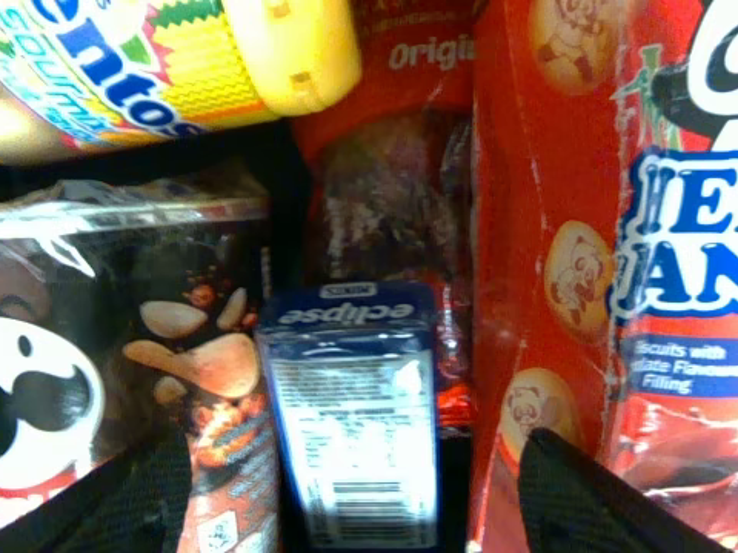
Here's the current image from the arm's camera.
the camera and the spot at pixel (335, 146) less than 9 inches apart?
Yes.
Is the spot at pixel (291, 412) out past 7 inches from the camera?
No.
Depth reading at the spot at pixel (89, 221)? Don't use digits.
Three inches.
What's the camera's distance to the spot at pixel (148, 481)? Don't use digits.
Three inches.
